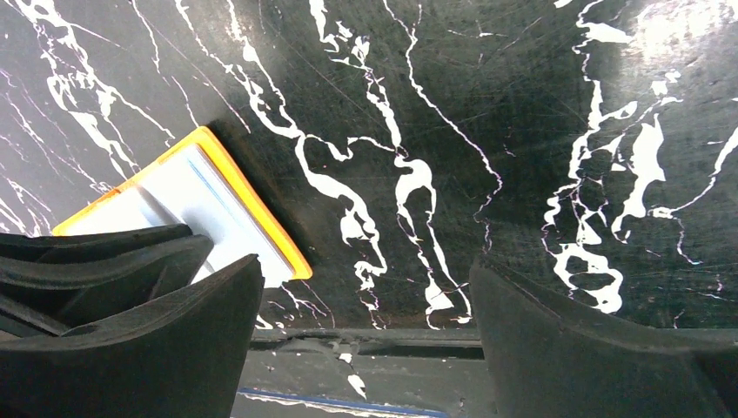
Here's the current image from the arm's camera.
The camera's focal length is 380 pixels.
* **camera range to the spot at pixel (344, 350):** 28.2 cm
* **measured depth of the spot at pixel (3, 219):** 36.1 cm
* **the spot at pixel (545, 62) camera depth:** 12.8 cm
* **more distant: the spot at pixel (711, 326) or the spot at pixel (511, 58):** the spot at pixel (711, 326)
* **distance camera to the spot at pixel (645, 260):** 15.4 cm
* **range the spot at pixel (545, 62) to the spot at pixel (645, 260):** 9.3 cm
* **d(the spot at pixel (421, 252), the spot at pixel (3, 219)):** 41.5 cm
